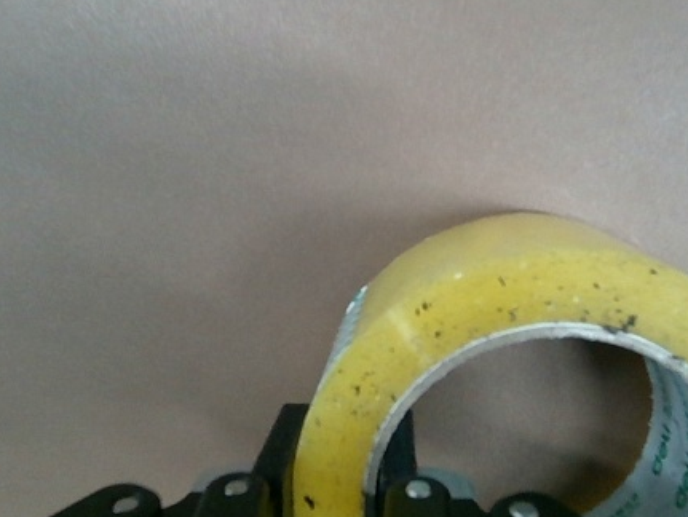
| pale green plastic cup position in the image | Not visible |
| pixel of the roll | column 554, row 401 |
